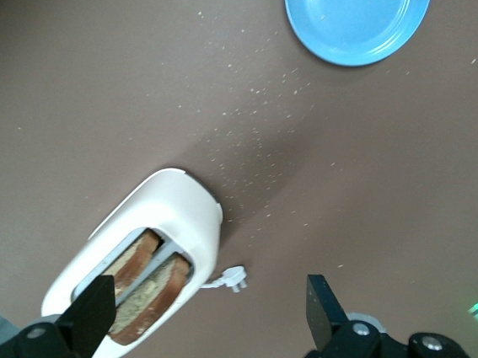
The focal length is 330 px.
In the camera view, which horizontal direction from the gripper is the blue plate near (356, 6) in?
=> right
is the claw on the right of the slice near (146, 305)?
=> Yes.
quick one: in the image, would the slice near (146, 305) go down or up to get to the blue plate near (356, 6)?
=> up
